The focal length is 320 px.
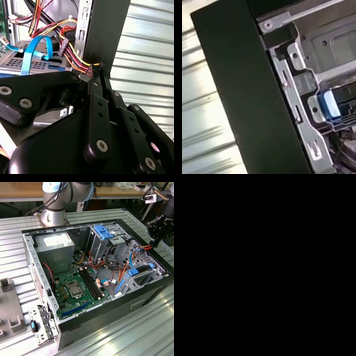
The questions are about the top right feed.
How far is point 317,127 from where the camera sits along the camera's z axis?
0.647 feet

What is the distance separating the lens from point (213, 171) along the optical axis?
0.37 m

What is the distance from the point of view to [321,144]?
0.18 m

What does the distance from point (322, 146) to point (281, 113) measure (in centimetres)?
3.2

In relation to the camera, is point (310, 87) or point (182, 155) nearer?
point (310, 87)

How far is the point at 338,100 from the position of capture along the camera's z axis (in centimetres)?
20.0

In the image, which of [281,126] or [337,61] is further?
[337,61]

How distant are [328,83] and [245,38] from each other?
62 mm

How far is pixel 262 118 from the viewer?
186 mm

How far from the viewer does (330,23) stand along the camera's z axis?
35.3 centimetres

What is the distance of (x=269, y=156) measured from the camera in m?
0.18

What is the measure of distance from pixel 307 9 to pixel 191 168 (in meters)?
0.26

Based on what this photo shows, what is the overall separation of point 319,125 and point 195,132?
21.3 centimetres

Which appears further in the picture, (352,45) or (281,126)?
(352,45)

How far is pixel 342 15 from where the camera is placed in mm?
340

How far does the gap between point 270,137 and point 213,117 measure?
0.645 feet

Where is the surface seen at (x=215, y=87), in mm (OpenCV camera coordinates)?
(-63, 1, 373)

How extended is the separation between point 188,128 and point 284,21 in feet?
0.74

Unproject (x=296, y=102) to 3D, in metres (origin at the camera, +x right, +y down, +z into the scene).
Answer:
(0.017, 0.009, 0.188)

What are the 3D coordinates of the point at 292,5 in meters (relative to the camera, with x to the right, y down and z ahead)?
(0.014, -0.048, 0.188)

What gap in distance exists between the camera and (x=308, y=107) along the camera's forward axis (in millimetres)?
198
